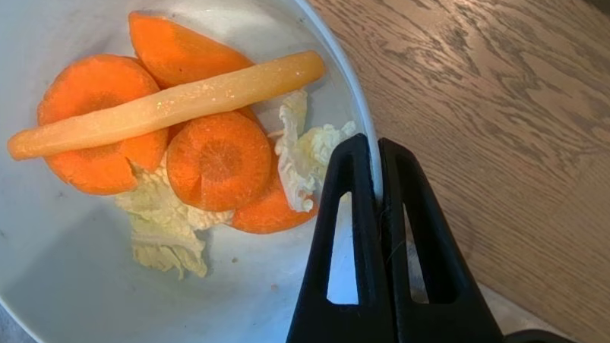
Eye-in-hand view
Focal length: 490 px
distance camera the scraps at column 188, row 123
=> approximately 5.6 inches
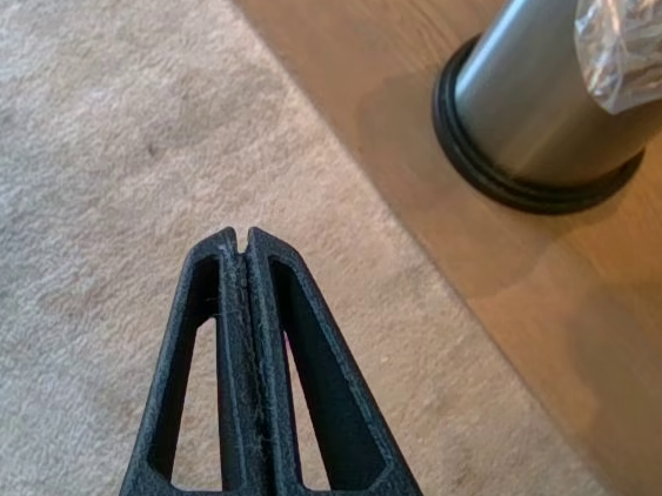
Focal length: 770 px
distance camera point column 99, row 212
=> approximately 30.7 inches
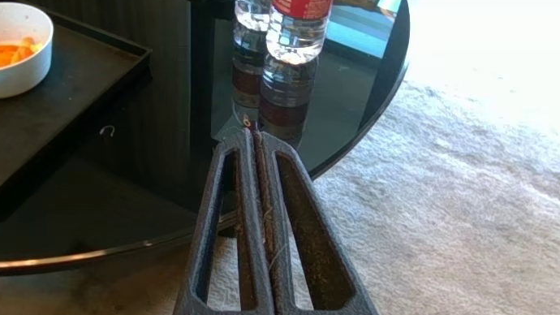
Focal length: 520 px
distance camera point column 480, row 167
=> approximately 45.9 inches
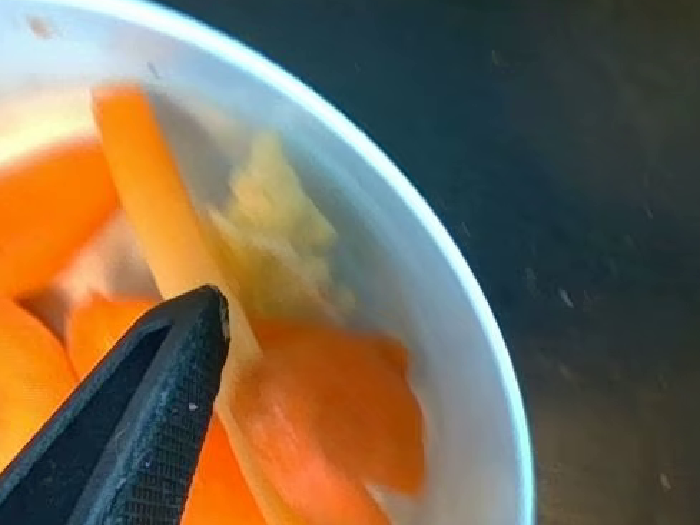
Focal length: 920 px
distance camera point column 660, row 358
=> approximately 5.7 inches
